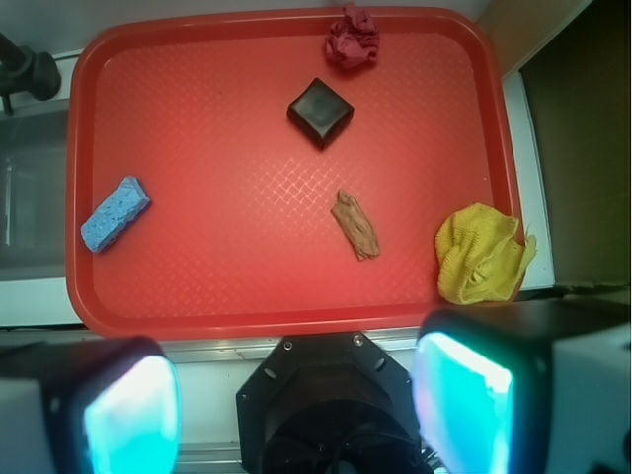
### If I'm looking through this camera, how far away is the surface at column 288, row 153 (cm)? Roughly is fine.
That's 31 cm.

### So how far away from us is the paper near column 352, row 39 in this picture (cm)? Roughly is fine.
Approximately 30 cm.

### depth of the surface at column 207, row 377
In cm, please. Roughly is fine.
Looks like 30 cm.

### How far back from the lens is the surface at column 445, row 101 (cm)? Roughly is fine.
Depth: 31 cm.

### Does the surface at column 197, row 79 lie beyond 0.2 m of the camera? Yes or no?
yes

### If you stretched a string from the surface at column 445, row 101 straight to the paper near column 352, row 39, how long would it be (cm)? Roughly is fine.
Best guess: 11 cm.

